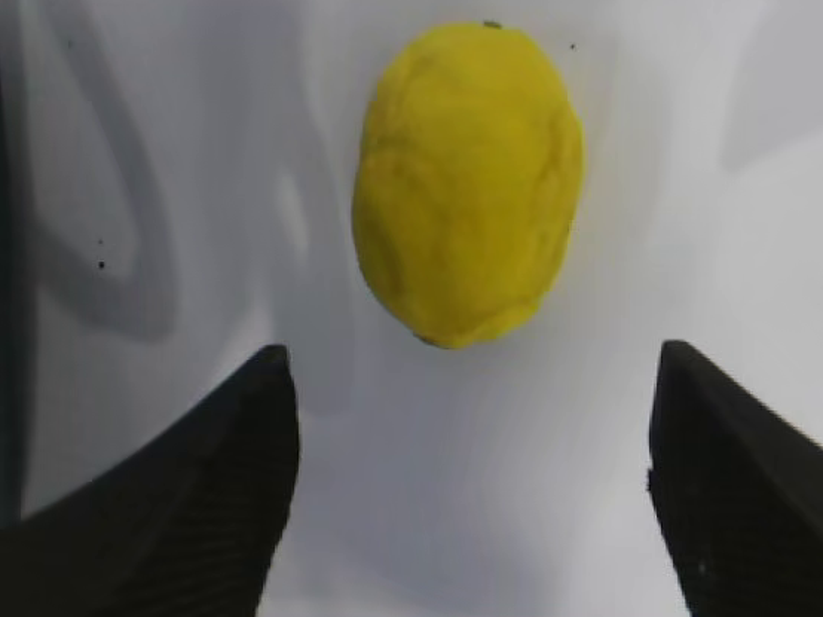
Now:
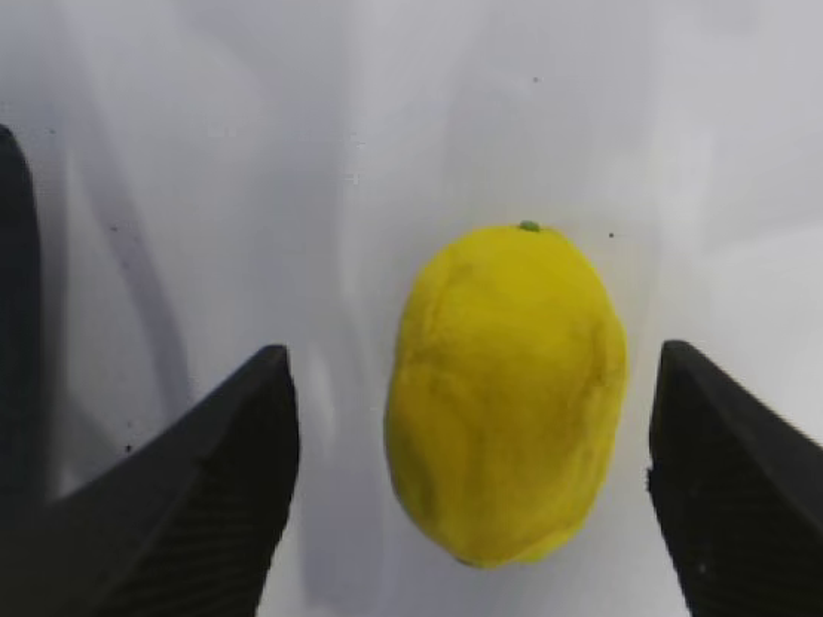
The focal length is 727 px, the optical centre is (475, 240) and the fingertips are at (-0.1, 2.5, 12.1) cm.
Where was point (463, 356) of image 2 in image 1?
[427, 141]
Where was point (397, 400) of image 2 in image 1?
[363, 186]
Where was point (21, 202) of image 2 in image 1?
out of view
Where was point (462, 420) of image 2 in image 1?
[426, 200]
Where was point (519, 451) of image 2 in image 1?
[480, 229]
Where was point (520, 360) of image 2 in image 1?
[482, 145]
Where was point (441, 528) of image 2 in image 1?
[406, 303]
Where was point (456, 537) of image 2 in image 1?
[420, 311]
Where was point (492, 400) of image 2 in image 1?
[455, 182]
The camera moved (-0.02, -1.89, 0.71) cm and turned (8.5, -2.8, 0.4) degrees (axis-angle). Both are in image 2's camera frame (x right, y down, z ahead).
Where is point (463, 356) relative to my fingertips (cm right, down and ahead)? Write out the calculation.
Same point in image 1: (427, 141)
Lens distortion: small
With the camera's turn undone = (427, 141) rotated by (-8.5, 2.8, -0.4) degrees = (463, 250)
Shift in y = 250 - 356 = -106 px
Pixels from centre = 250 - 240 = 10 px
Depth = (focal length * move down - pixels from centre * move ahead) / shift = (727 * (-1.89) - 10 * 0.71) / (-106) = (-1374.03 - 7.1) / (-106) = -1381.13 / (-106) = 13.0 cm
Right of the camera = (x - centre x) * depth / focal length = (463 - 475) * 13.0 / 727 = -0.2 cm
Down from the camera = (y - centre y) * depth / focal length = (356 - 240) * 13.0 / 727 = 2.1 cm
Offset = (right, down, depth) - fingertips = (-0.2, 2.1, 13.0) - (-0.1, 2.5, 12.1) = (-0.1, -0.4, 0.9) cm
Would closing now pinch that exact spot? maybe
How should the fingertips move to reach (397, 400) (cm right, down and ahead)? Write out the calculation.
Same point in image 1: (363, 186)
Lens distortion: small
With the camera's turn undone = (363, 186) rotated by (-8.5, 2.8, -0.4) degrees = (399, 295)
Shift in y = 295 - 400 = -105 px
Pixels from centre = 295 - 240 = 55 px
Depth = (focal length * move down - pixels from centre * move ahead) / shift = (727 * (-1.89) - 55 * 0.71) / (-105) = (-1374.03 - 39.05) / (-105) = -1413.08 / (-105) = 13.5 cm
Right of the camera = (x - centre x) * depth / focal length = (397 - 475) * 13.5 / 727 = -1.4 cm
Down from the camera = (y - centre y) * depth / focal length = (400 - 240) * 13.5 / 727 = 3.0 cm
Offset = (right, down, depth) - fingertips = (-1.4, 3.0, 13.5) - (-0.1, 2.5, 12.1) = (-1.3, 0.5, 1.4) cm
Would closing now pinch that exact spot? maybe
